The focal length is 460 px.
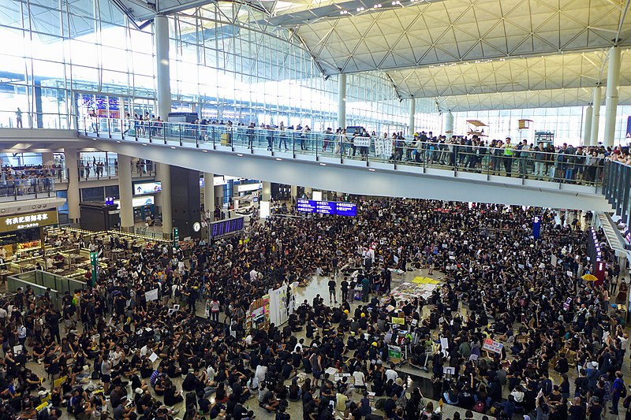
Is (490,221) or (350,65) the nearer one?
(490,221)

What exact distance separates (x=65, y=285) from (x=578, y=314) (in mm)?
18068

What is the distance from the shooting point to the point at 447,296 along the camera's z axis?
1678 cm

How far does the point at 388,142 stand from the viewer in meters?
16.0

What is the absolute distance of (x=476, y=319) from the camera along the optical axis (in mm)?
15266

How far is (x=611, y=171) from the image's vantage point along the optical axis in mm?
11812

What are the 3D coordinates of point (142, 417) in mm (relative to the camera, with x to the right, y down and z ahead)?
(-3420, 4097, 9078)

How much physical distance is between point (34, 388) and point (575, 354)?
541 inches

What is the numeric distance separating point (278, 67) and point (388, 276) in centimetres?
2281

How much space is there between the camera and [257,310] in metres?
14.4

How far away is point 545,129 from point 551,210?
27.7m

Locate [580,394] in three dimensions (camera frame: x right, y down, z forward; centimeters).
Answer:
(583, 407, 1013)

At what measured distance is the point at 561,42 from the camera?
28.0 metres

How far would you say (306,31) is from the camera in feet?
119

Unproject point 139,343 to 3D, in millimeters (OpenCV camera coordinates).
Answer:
(-4795, 3625, 12500)

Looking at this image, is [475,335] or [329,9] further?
[329,9]

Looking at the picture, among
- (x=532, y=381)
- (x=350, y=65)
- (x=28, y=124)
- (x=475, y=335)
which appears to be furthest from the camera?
(x=350, y=65)

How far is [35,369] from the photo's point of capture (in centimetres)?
1222

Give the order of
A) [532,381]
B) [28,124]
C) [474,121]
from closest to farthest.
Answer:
1. [532,381]
2. [28,124]
3. [474,121]

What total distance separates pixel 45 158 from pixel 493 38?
2909 centimetres

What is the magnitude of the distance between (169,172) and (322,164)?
13.0m

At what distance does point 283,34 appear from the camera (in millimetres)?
35969

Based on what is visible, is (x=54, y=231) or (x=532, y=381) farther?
(x=54, y=231)
